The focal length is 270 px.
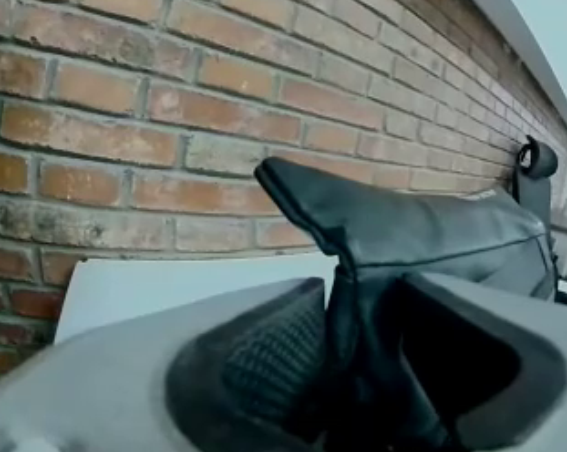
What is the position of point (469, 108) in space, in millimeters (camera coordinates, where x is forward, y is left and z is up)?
(617, -529, 324)

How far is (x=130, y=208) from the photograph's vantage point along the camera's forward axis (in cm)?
37.2

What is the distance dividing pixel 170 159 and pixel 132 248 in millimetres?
134

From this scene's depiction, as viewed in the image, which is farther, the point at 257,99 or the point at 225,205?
the point at 225,205

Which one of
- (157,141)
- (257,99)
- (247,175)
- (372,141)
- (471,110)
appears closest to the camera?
(157,141)

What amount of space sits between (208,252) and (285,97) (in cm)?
26.4

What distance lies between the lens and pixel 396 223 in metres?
0.114

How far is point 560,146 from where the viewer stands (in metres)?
1.300

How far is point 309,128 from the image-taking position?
1.424 feet

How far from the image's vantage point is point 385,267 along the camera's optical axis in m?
0.105

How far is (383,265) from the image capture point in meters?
0.105

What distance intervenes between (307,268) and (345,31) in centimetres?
43.2

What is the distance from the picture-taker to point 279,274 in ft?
1.592

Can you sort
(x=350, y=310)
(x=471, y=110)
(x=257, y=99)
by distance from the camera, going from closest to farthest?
(x=350, y=310), (x=257, y=99), (x=471, y=110)

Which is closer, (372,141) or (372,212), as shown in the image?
(372,212)

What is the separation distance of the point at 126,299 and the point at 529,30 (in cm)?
108.1

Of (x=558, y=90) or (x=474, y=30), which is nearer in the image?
(x=474, y=30)

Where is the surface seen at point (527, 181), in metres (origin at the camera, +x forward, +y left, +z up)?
(0.777, -0.918, 0.119)

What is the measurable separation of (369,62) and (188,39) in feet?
1.041

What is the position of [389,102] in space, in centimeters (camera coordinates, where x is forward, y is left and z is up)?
(48.5, -20.7, 24.5)

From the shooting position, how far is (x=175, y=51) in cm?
31.5

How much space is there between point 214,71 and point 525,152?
1.270 m

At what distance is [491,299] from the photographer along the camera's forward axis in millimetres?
69
